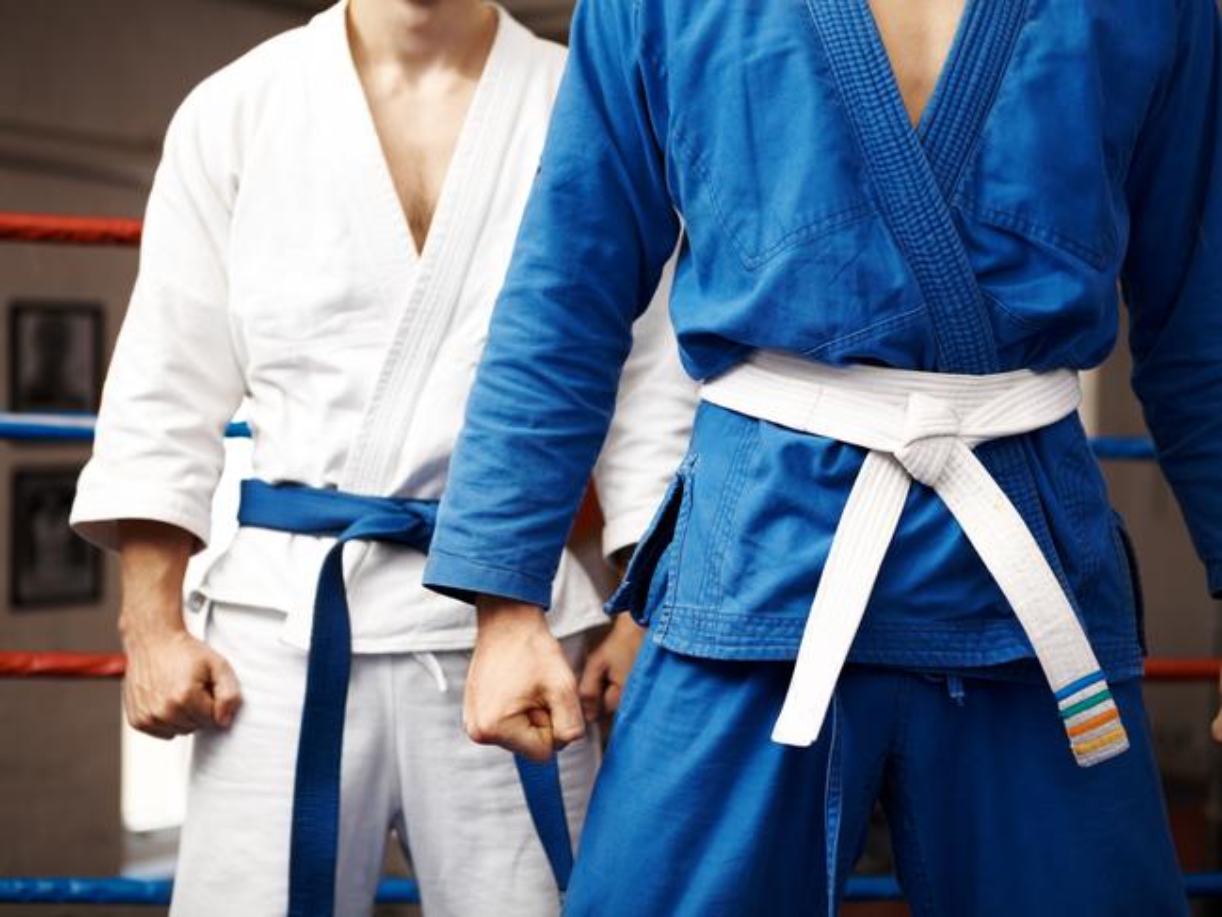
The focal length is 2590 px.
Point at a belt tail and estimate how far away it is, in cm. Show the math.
Position in the image: (1038, 609)
Endpoints: (959, 447), (1113, 756)
Span in pixels = sqrt((1113 - 959)**2 + (756 - 447)**2) = 345 px
Real span ~ 27.5 cm
Depth = focal length * real span / span in pixels = 2590 * 27.5 / 345 = 206.4 cm
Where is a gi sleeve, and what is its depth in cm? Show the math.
Position in the image: (170, 347)
Endpoints: (113, 546), (211, 87)
Span in pixels = sqrt((211 - 113)**2 + (546 - 87)**2) = 469 px
Real span ~ 49.3 cm
Depth = focal length * real span / span in pixels = 2590 * 49.3 / 469 = 272.3 cm
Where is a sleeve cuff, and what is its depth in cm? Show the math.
Position in the image: (134, 507)
Endpoints: (72, 514), (211, 518)
Span in pixels = sqrt((211 - 72)**2 + (518 - 514)**2) = 139 px
Real span ~ 14.4 cm
Depth = focal length * real span / span in pixels = 2590 * 14.4 / 139 = 268.3 cm
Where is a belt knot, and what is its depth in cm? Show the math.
Position in the image: (927, 437)
Endpoints: (923, 482), (932, 398)
Span in pixels = sqrt((932 - 923)**2 + (482 - 398)**2) = 84 px
Real span ~ 6.8 cm
Depth = focal length * real span / span in pixels = 2590 * 6.8 / 84 = 209.7 cm
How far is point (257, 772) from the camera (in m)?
2.647
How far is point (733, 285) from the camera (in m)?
2.108
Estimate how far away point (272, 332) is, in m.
2.680
